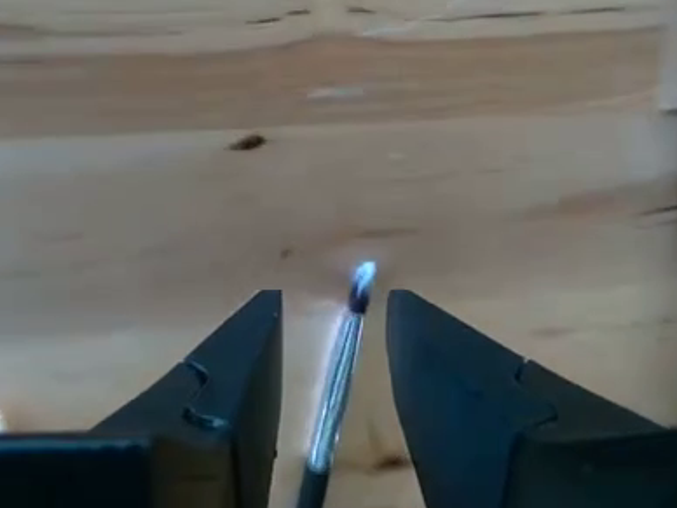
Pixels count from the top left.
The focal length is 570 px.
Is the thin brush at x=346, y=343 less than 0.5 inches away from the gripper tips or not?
nope

